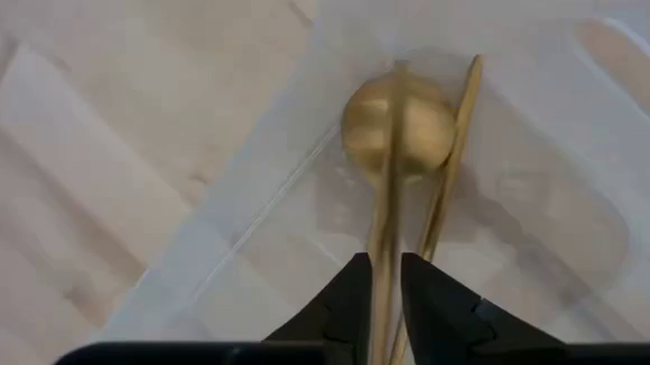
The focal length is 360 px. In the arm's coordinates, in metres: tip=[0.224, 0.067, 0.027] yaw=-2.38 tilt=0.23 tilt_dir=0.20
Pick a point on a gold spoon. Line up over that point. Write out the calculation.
Gold spoon: pixel (397, 119)
Where the gripper would land: (401, 230)
Offset right in the picture: about -0.002 m
Offset up in the picture: about 0.043 m
Picture right, in the arm's axes = (cos(yaw), sin(yaw)) = (cos(-2.38), sin(-2.38)) = (-0.724, -0.690)
Picture up, in the arm's axes = (-sin(yaw), cos(yaw)) = (0.690, -0.724)
Move = offset right * picture right + offset up * picture up = -0.002 * (-0.724, -0.690) + 0.043 * (0.690, -0.724) = (0.031, -0.030) m
Target = tip + move = (0.224, 0.067) + (0.031, -0.030) = (0.255, 0.037) m
Distance to move = sqrt(0.031^2 + (-0.030)^2) = 0.043 m
Lined up before moving (within 0.02 m)? 0.043 >= 0.02, so no
